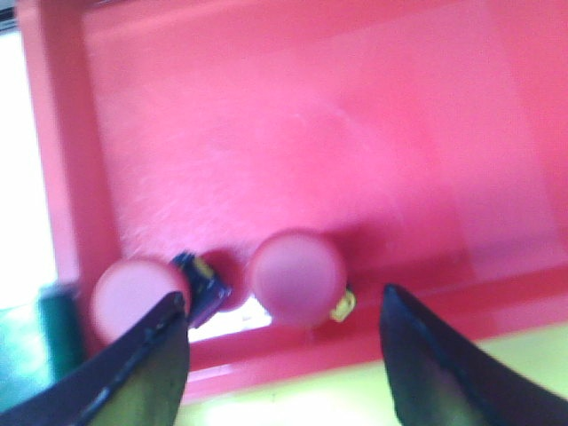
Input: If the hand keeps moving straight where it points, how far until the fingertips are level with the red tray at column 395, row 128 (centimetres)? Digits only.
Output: 15.2
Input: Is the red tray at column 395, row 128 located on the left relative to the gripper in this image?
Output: no
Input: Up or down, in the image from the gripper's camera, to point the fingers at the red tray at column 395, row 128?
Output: up
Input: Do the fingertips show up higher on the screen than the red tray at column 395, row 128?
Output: no
